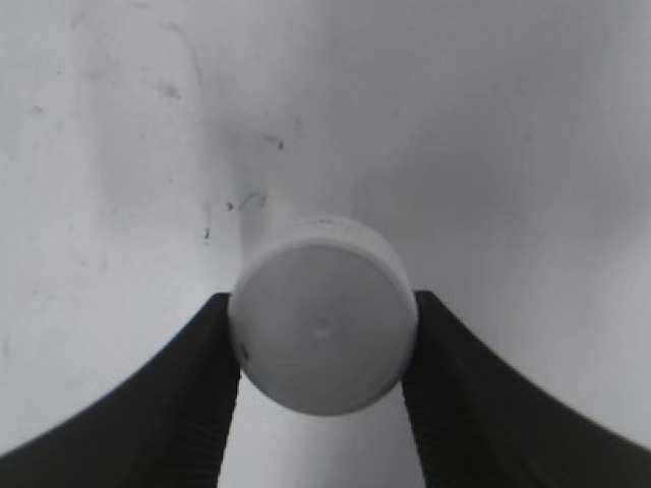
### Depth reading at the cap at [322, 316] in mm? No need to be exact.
103

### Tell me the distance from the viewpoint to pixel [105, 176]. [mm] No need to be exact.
131

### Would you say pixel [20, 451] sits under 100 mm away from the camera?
Yep

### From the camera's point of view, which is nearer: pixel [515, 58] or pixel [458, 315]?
pixel [515, 58]

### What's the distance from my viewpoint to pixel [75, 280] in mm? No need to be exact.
142

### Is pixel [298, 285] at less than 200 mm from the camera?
Yep

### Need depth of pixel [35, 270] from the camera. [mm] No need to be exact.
141

